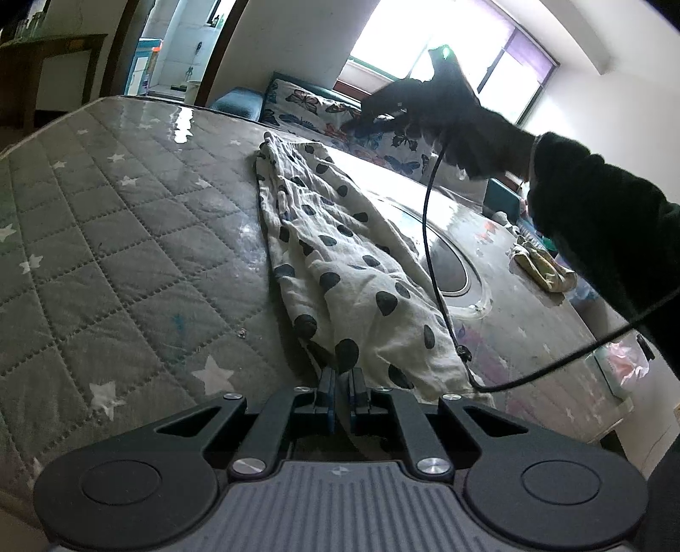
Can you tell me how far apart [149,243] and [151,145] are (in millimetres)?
232

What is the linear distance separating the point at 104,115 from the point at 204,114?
216 mm

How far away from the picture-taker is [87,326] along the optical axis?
0.149 meters

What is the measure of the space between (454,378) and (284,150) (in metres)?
0.398

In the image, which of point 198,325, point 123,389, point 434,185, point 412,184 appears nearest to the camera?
point 123,389

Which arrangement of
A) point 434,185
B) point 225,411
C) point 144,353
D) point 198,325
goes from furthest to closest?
point 434,185 > point 198,325 > point 144,353 > point 225,411

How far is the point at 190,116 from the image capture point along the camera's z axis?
48.3 cm

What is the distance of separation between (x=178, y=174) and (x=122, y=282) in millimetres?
190

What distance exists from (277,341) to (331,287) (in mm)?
53

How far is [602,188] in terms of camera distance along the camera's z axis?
0.224 m

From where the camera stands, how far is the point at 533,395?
30.8 centimetres

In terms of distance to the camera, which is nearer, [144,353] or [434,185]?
[144,353]

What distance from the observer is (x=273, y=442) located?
70 millimetres

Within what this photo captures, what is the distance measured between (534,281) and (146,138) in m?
0.820

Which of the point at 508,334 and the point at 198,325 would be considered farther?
the point at 508,334

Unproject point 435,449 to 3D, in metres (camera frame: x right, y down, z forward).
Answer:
(0.022, 0.035, 0.066)

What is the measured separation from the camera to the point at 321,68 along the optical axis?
1.715 meters

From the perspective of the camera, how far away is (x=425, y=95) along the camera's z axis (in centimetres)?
31.5

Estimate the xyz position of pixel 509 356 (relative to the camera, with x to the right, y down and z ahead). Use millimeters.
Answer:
(205, 68, 344)

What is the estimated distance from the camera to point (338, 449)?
171 millimetres

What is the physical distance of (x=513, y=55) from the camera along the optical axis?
214.0 cm

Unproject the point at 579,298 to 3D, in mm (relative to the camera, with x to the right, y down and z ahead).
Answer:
(1561, -10, 1663)

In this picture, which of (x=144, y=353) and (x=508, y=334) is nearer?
(x=144, y=353)
